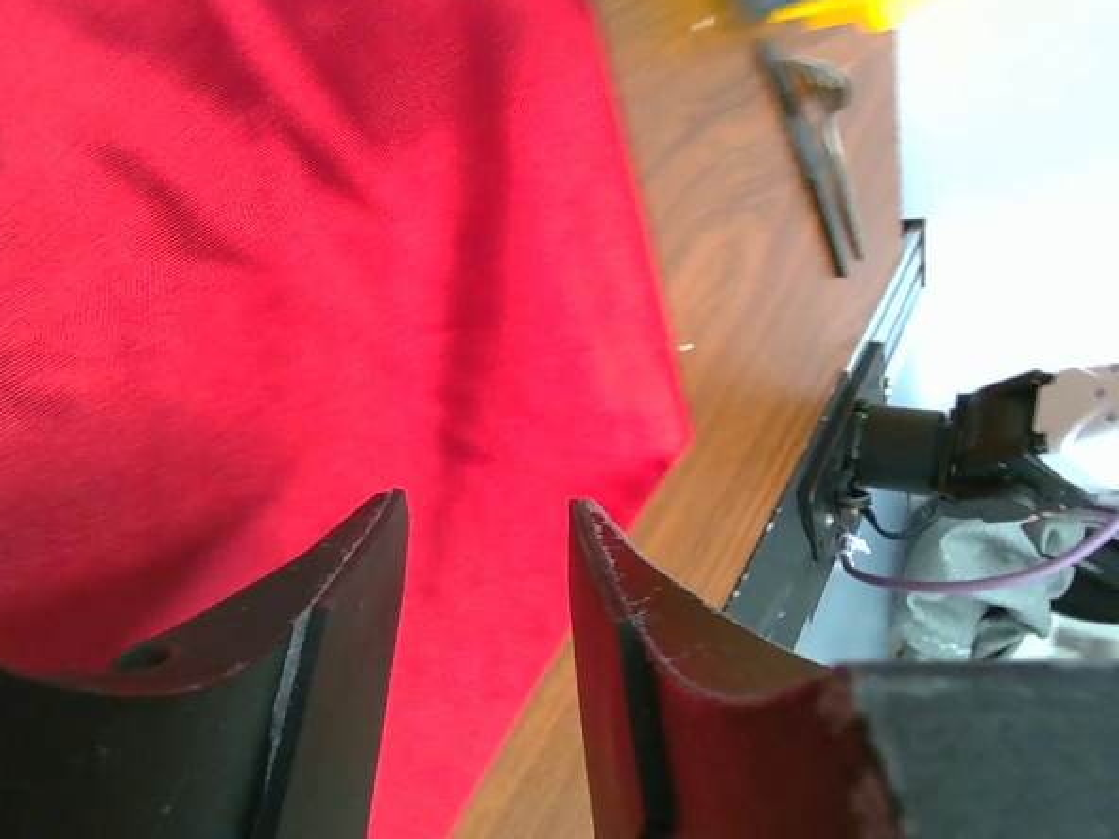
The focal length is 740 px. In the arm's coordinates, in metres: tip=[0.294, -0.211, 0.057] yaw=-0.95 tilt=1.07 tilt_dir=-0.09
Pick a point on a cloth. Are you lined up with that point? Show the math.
Cloth: pixel (276, 229)
Where the gripper would land, going straight down: (330, 475)
Error right in the image ~ -0.014 m
Error up in the image ~ 0.058 m
Image right, in the arm's axes = (cos(yaw), sin(yaw)) = (cos(-0.95), sin(-0.95)) = (0.582, -0.813)
Image up, in the arm's axes = (-sin(yaw), cos(yaw)) = (0.813, 0.582)
Move = error right * image right + error up * image up = -0.014 * (0.582, -0.813) + 0.058 * (0.813, 0.582) = (0.039, 0.045) m
New position = tip + move = (0.294, -0.211) + (0.039, 0.045) = (0.333, -0.166) m
Length of the move = sqrt(0.039**2 + 0.045**2) = 0.060 m
Lined up (within 0.02 m)? 0.060 >= 0.02, so no
